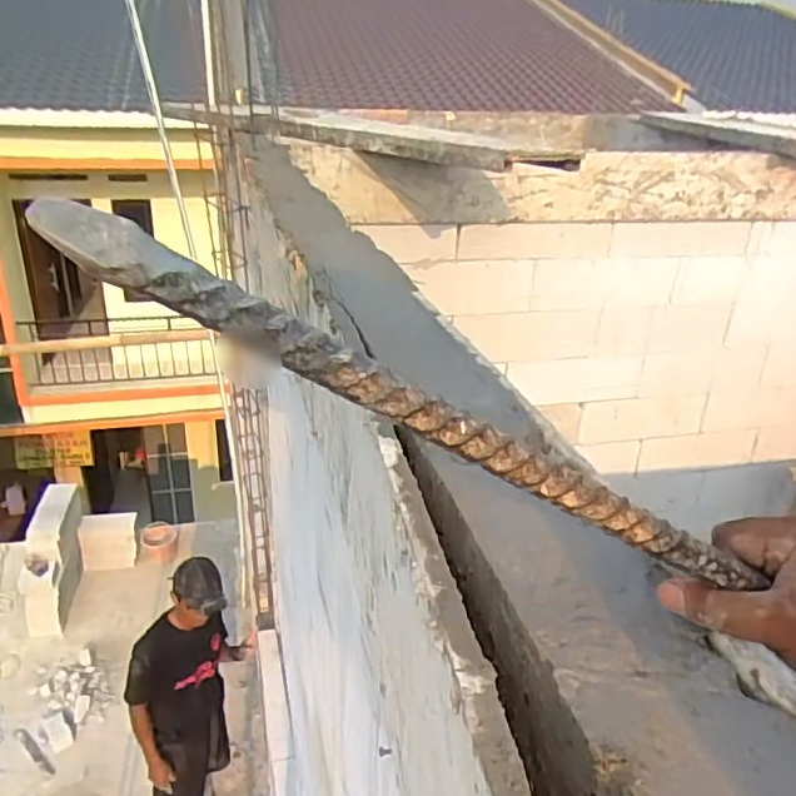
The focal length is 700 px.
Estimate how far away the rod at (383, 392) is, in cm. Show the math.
Edge pixels: (28, 204), (763, 579)
Physical size: about 32.3 cm
Apparent size = sqrt((763 - 28)^2 + (579 - 204)^2) = 825 px
Distance from the camera = focal length * physical size / apparent size = 700 * 32.3 / 825 = 27.4 cm
